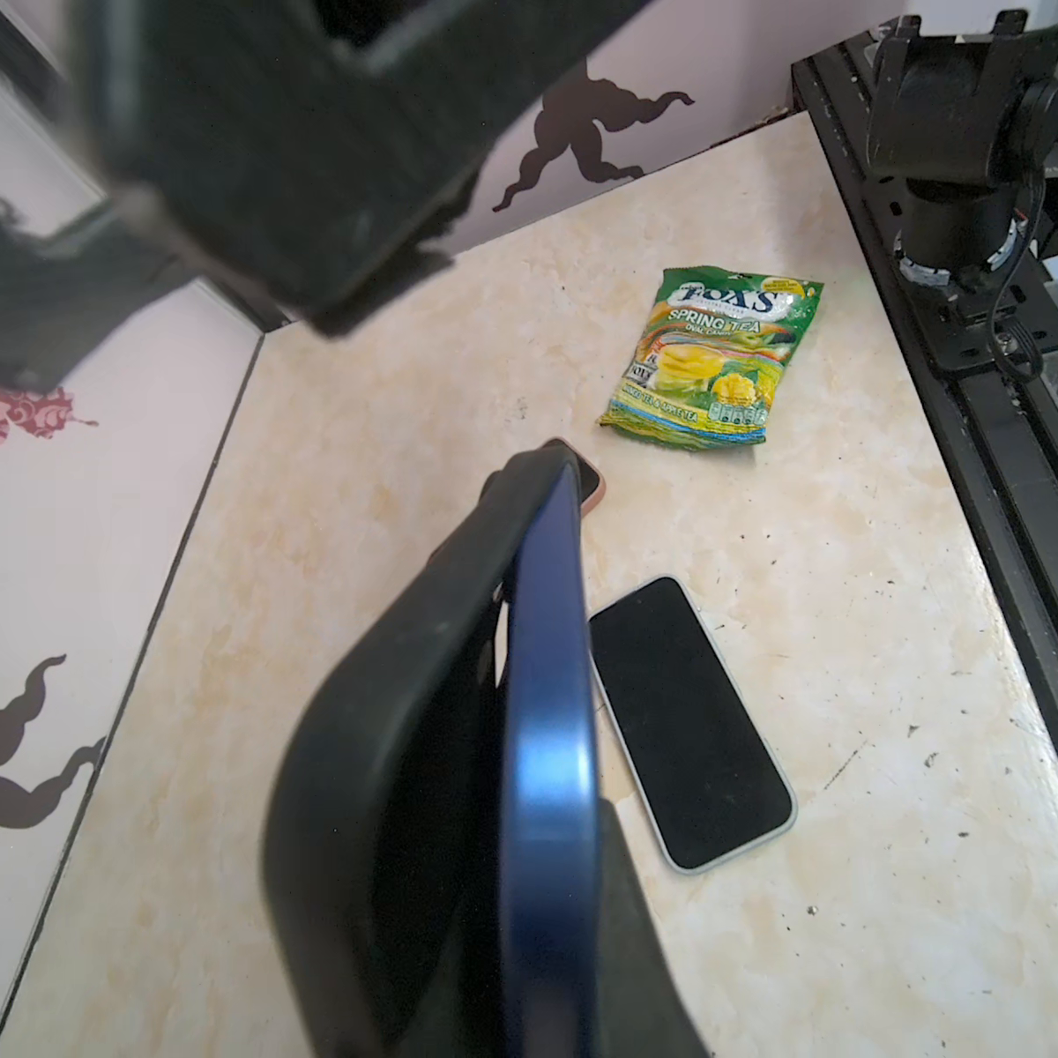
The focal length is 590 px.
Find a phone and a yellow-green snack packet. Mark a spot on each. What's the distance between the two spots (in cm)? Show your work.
Phone: at (720, 802), depth ~ 31.3 cm
Yellow-green snack packet: at (726, 328), depth ~ 44.9 cm
Offset in the image plane ~ 27.6 cm
Depth offset = 44.9 - 31.3 = 13.6 cm
Total distance = sqrt(offset in the image plane**2 + depth offset**2) = sqrt(27.6**2 + 13.6**2) = 30.8 cm
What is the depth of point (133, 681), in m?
0.611
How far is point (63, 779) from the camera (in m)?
0.547
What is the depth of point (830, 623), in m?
0.341
